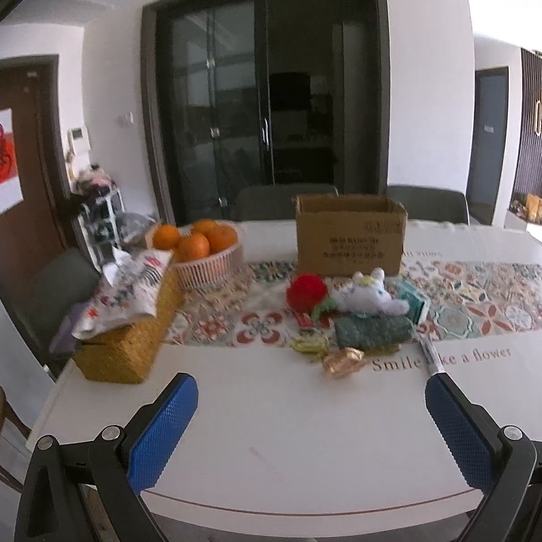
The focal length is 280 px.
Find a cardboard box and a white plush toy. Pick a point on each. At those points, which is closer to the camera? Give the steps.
Cardboard box: pixel (350, 233), depth ≈ 56.0 cm
White plush toy: pixel (368, 296), depth ≈ 47.3 cm
Compare the depths: 47.3 < 56.0
Closer to the camera: white plush toy
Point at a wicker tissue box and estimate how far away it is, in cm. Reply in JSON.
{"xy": [121, 355], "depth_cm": 34.3}
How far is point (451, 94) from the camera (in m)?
1.23
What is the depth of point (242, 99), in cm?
139.2
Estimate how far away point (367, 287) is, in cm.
48.5
